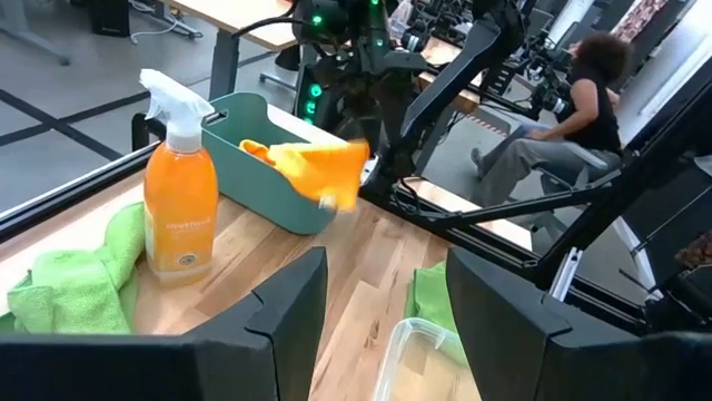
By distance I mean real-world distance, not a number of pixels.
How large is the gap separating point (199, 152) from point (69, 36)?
317.9cm

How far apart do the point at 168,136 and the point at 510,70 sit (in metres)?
1.853

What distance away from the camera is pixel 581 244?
66.2cm

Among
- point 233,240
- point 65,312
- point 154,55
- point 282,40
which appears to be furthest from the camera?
point 154,55

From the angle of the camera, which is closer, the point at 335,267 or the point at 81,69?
the point at 335,267

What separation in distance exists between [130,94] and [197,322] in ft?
7.984

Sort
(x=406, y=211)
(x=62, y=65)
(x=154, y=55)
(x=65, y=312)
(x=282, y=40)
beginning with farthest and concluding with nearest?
(x=154, y=55) → (x=62, y=65) → (x=282, y=40) → (x=406, y=211) → (x=65, y=312)

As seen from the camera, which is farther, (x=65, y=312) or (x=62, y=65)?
(x=62, y=65)

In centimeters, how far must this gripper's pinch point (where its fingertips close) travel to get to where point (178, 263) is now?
40.8

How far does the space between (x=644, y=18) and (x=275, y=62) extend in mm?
3529

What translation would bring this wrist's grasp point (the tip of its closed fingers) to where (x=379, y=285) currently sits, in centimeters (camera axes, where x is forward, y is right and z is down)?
(48.3, 2.5, 11.6)

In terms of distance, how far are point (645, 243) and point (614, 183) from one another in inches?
123.44

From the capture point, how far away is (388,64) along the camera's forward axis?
44.9 centimetres

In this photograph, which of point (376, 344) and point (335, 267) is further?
point (335, 267)

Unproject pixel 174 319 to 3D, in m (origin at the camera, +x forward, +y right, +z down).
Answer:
(0.438, -0.226, 0.142)

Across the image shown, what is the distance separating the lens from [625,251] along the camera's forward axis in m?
3.020

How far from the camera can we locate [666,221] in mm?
2866

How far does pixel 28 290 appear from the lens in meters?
0.352

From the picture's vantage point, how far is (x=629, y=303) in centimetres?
73.1

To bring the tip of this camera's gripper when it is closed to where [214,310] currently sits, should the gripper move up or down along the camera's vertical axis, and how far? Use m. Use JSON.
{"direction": "down", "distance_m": 0.119}

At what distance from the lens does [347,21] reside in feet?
1.571

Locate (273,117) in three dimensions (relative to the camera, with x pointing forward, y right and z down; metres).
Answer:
(0.892, -0.212, -0.212)

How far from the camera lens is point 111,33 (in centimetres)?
284.1

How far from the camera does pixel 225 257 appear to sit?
1.743 ft

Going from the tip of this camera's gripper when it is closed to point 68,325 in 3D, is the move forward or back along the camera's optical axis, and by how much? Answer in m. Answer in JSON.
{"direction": "forward", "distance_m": 0.245}

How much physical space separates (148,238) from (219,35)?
1513mm

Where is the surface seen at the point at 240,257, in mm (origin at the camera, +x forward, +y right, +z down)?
(541, -177, 82)
